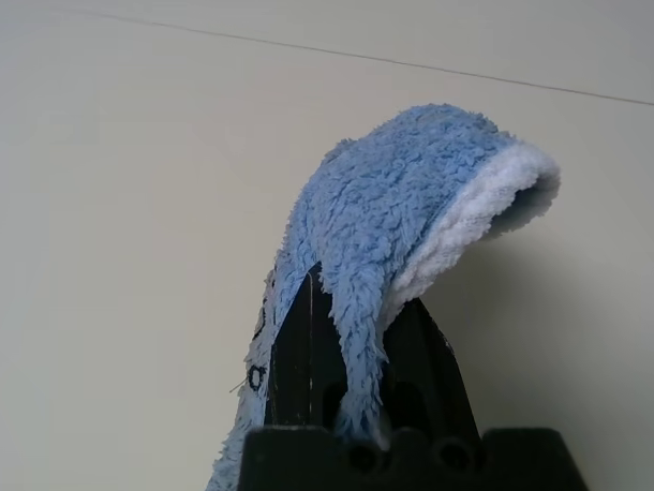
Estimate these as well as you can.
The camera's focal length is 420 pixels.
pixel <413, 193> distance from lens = 9.9 centimeters
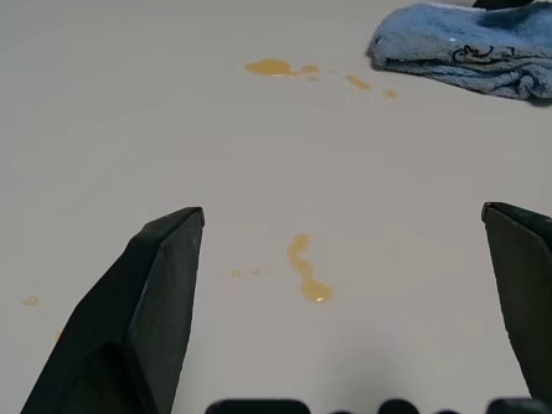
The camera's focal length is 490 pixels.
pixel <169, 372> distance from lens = 9.9 centimeters
